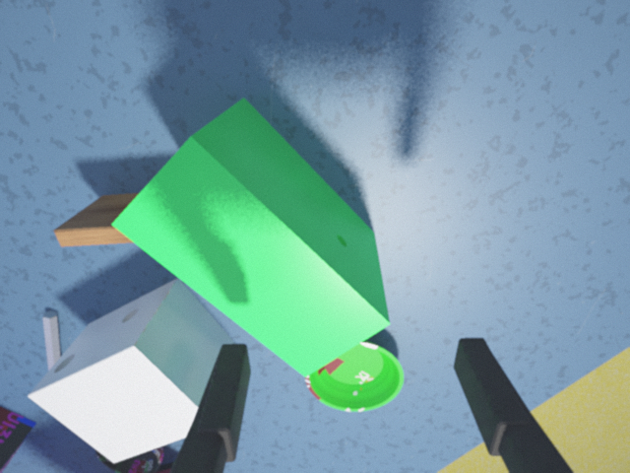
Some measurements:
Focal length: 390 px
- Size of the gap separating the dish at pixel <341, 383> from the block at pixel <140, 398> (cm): 4.5
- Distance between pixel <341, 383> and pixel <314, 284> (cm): 15.1
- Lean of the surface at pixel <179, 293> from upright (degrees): 0
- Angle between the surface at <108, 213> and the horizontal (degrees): 90
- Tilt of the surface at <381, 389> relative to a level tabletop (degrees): 54
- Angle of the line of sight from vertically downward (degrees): 29
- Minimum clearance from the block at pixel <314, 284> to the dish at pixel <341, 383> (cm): 4.0
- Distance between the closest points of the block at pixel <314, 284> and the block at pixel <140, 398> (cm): 6.2
